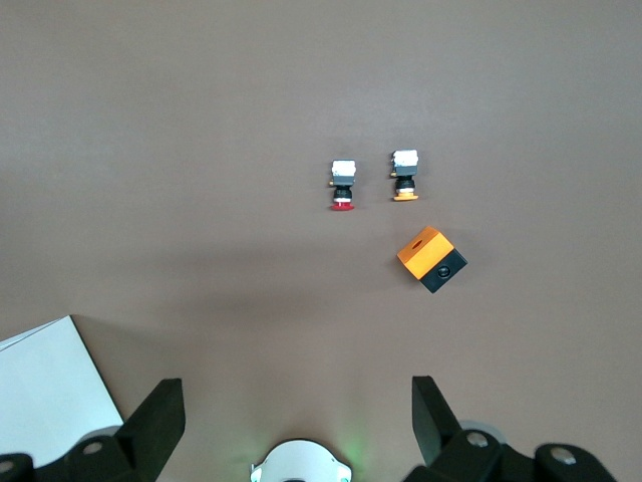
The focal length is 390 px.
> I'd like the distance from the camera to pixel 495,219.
636 mm
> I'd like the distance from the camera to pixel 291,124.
619 mm
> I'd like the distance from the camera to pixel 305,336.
683 mm
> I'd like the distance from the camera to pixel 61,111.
626 mm
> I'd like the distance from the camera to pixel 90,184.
646 mm
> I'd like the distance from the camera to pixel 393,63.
597 mm
